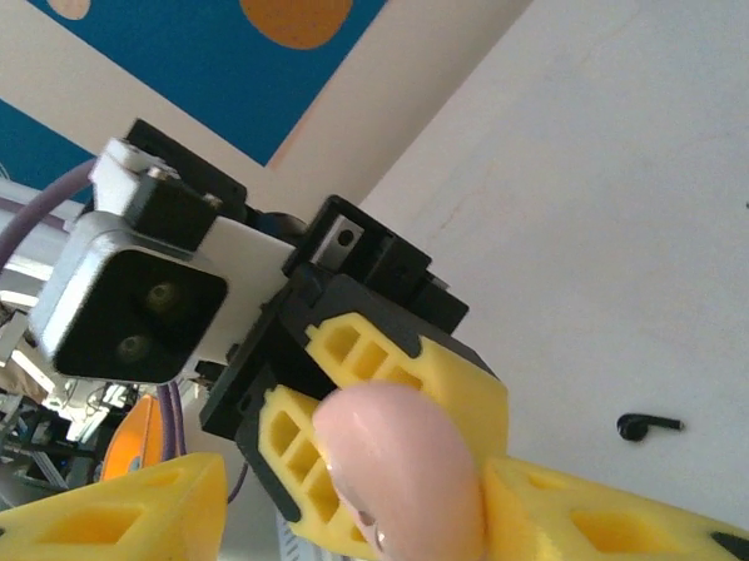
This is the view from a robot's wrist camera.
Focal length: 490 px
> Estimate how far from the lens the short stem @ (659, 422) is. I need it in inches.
10.9
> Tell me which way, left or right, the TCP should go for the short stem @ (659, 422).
right
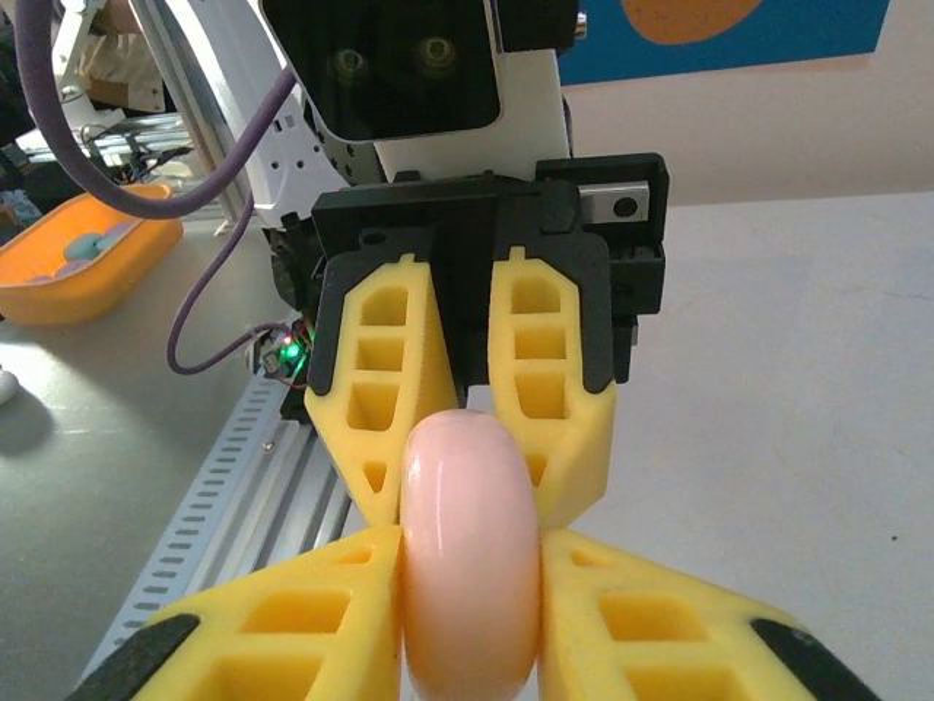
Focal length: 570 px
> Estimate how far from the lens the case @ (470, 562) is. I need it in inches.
3.0
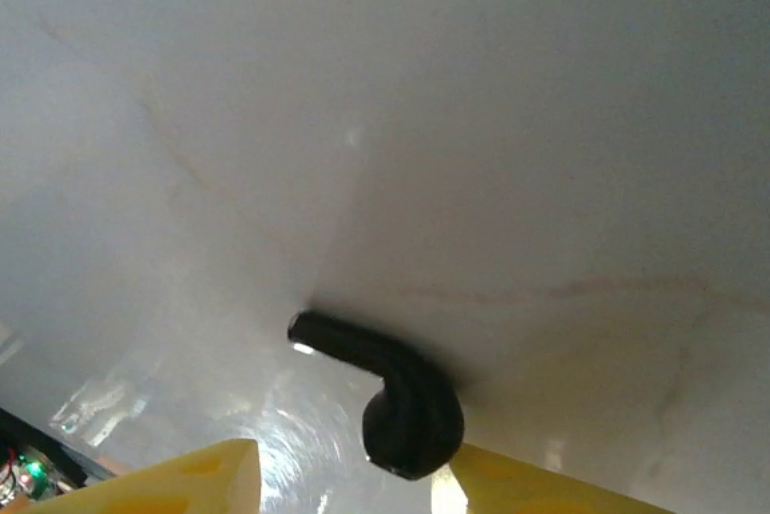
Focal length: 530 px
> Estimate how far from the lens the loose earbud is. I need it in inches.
3.2
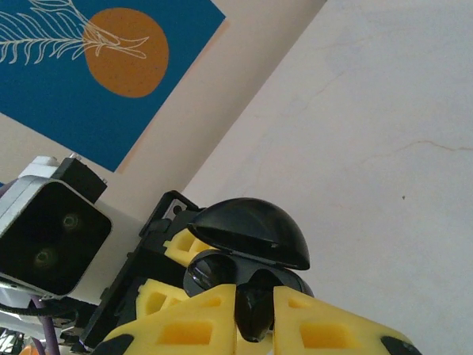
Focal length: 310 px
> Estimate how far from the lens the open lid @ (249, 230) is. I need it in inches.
3.9
